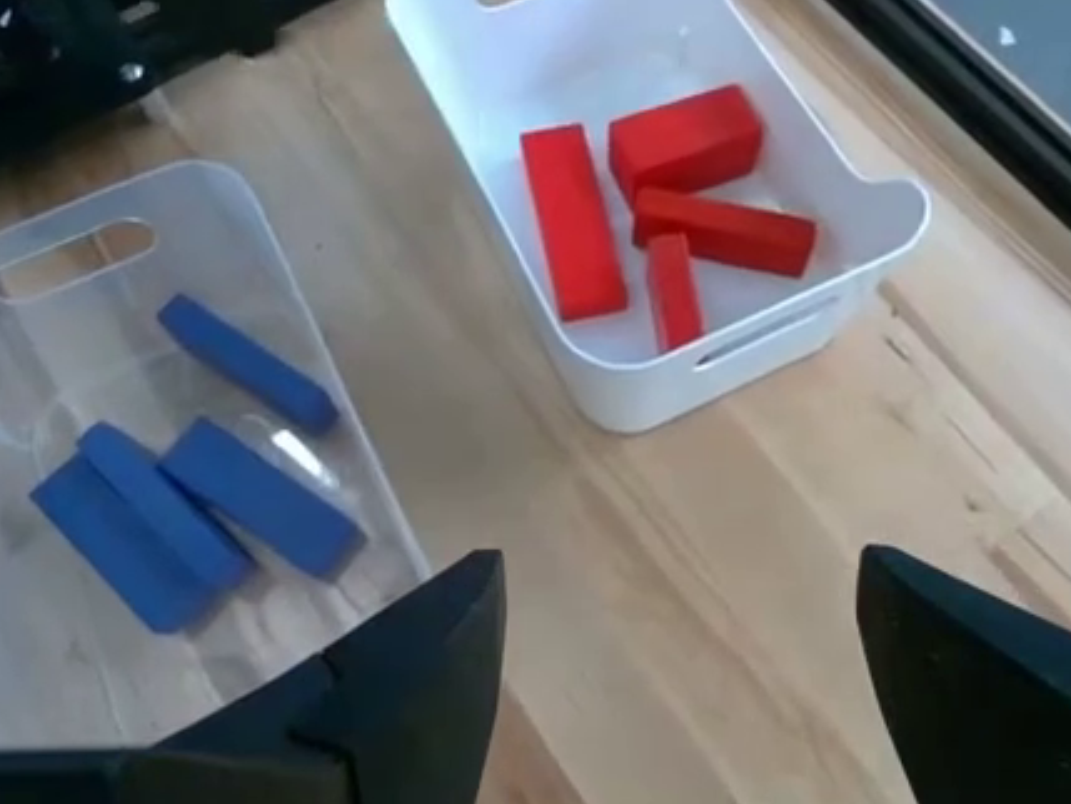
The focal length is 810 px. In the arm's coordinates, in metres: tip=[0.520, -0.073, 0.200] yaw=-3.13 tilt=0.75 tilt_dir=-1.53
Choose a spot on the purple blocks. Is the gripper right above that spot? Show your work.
Purple blocks: pixel (200, 490)
Where the gripper would land: (658, 704)
Gap right in the image ≈ -0.169 m
Gap up in the image ≈ 0.072 m
Image right, in the arm's axes = (cos(yaw), sin(yaw)) = (cos(-3.13), sin(-3.13)) = (-1.000, -0.012)
Image up, in the arm's axes = (-sin(yaw), cos(yaw)) = (0.012, -1.000)
Move = gap right × image right + gap up × image up = -0.169 × (-1.000, -0.012) + 0.072 × (0.012, -1.000) = (0.170, -0.070) m
Goal = tip + move = (0.520, -0.073) + (0.170, -0.070) = (0.690, -0.143) m
Length of the move = √(0.170² + (-0.070)²) = 0.184 m
Lined up (within 0.02 m)? 0.184 ≥ 0.02, so no
